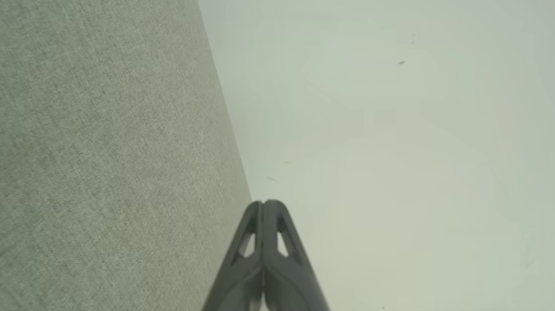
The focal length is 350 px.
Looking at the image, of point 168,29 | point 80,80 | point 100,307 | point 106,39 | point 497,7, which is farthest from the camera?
point 497,7

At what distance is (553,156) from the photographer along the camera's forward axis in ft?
1.73

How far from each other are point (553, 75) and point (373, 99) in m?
0.24

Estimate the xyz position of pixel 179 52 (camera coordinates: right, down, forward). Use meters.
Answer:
(-0.095, -0.100, 0.351)

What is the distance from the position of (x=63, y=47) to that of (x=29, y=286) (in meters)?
0.12

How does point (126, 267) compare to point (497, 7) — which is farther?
point (497, 7)

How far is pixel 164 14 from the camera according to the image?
1.093 ft

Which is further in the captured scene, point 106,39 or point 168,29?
point 168,29

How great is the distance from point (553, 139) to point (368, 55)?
0.30m

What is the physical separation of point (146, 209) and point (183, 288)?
0.07 meters

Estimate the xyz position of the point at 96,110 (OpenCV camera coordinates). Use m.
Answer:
(-0.105, -0.026, 0.201)

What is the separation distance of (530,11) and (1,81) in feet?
1.89

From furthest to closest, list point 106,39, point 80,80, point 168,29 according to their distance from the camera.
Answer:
point 168,29 → point 106,39 → point 80,80

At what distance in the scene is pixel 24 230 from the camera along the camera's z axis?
0.465ft

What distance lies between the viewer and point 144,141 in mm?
248

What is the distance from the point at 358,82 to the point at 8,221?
0.45 m

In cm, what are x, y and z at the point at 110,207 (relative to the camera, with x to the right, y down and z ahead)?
(-9.7, 3.0, 19.6)

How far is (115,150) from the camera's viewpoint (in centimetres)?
21.1

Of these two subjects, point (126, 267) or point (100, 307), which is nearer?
point (100, 307)

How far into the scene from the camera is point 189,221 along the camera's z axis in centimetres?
29.4

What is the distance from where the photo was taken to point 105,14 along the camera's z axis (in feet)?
0.76

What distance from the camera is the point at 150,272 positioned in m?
0.22

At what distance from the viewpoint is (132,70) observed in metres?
0.25
